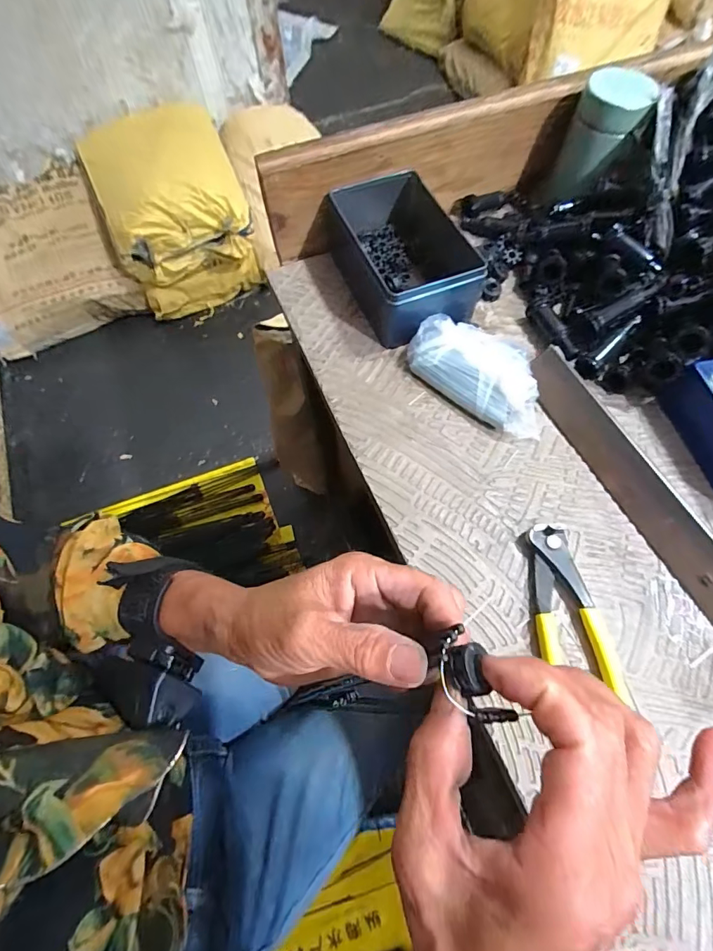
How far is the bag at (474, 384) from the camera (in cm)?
38.8
